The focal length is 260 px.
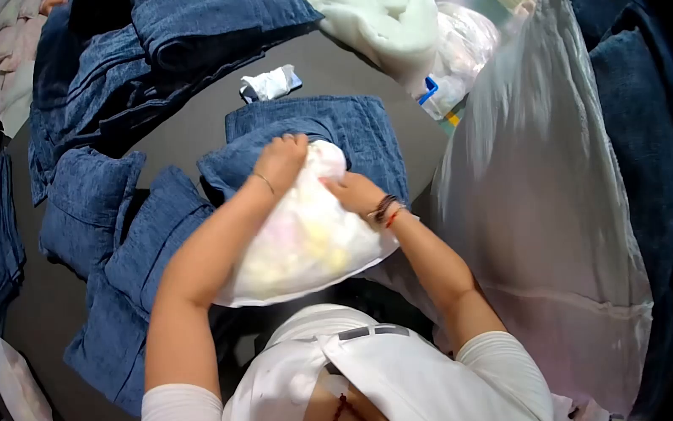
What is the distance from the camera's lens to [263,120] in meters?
0.583

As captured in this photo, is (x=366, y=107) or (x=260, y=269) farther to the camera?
(x=366, y=107)

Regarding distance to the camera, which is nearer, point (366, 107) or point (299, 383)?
point (299, 383)

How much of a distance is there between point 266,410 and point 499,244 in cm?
38.3

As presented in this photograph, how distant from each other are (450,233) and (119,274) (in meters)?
0.681

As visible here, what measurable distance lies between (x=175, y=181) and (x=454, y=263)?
20.93 inches

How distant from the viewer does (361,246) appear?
42.1cm

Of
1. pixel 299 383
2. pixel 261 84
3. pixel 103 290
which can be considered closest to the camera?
pixel 299 383

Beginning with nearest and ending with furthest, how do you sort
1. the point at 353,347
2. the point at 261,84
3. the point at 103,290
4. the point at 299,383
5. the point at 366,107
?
1. the point at 299,383
2. the point at 353,347
3. the point at 103,290
4. the point at 261,84
5. the point at 366,107

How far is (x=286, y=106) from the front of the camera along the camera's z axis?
608 millimetres

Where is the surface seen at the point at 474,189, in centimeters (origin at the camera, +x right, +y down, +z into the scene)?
(25.8, -4.0, 43.4)

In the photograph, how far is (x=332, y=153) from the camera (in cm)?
46.3

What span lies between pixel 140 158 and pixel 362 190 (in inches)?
17.54

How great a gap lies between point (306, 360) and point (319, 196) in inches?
10.23

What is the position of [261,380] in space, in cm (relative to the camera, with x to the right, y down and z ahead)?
(-6.4, 15.3, 19.0)

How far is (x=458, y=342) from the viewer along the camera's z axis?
0.272m

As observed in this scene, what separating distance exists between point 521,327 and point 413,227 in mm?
249

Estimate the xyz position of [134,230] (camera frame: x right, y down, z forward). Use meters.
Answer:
(-0.378, 0.036, 0.379)

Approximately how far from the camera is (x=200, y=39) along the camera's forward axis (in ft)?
1.577

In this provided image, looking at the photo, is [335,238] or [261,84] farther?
[261,84]

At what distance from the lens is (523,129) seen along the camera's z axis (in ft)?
0.858

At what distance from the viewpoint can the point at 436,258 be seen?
0.369m

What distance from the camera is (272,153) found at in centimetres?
39.3
